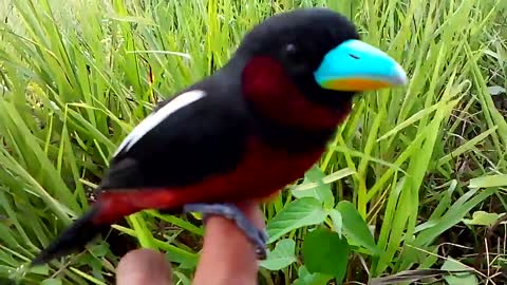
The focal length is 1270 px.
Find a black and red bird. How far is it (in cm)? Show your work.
Position in the image: (239, 126)
Edges: (33, 262), (365, 43)
Apparent size = sqrt((365 - 33)^2 + (262 - 43)^2) = 398 px
Actual size: about 13.5 cm
Depth = focal length * actual size / apparent size = 1270 * 13.5 / 398 = 43.1 cm
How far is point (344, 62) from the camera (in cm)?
40.9
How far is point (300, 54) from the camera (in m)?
0.417
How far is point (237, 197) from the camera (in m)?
0.442
